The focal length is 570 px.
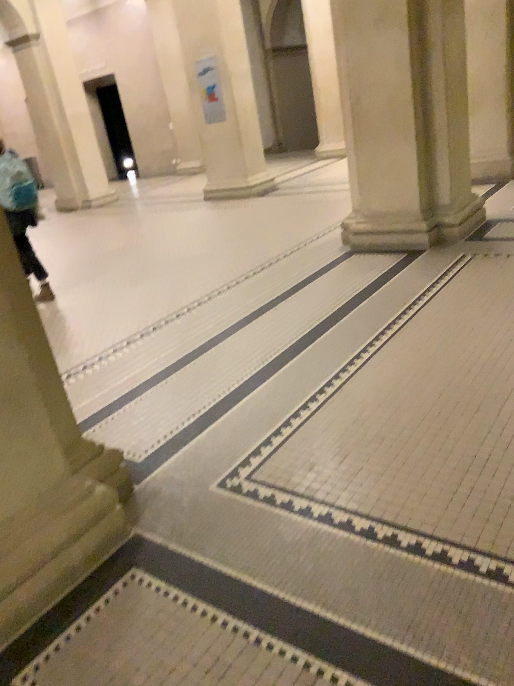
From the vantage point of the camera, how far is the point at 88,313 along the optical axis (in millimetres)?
4793

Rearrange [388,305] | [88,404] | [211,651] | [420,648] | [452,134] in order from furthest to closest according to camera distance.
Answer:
[452,134] > [388,305] > [88,404] > [211,651] > [420,648]

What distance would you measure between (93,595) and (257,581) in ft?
1.78

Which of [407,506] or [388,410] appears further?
[388,410]

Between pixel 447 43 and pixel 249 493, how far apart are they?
3.80 m

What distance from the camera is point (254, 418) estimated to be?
273 cm

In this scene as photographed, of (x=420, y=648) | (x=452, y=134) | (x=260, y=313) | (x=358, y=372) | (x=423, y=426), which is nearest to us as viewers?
(x=420, y=648)

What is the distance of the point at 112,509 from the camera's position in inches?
81.1

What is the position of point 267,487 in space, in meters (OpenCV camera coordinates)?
(0.05, 0.59, 2.20)

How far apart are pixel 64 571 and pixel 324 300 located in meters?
2.72

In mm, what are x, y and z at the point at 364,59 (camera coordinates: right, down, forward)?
(836, -2133, 4398)

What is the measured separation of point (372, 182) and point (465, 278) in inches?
51.8

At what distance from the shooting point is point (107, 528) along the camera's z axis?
2.01 m

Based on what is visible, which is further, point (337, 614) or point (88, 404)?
point (88, 404)

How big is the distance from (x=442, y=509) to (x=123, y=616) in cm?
109

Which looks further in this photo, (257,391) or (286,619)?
(257,391)

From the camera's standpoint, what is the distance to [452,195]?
480 centimetres

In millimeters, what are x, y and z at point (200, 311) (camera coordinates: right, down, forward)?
(-424, -190, 4398)

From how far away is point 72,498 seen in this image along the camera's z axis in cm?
195

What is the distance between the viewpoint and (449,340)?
10.1ft

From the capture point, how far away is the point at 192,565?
1.90 m

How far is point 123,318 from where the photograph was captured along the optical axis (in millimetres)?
4535

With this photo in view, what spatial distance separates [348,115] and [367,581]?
12.8 ft
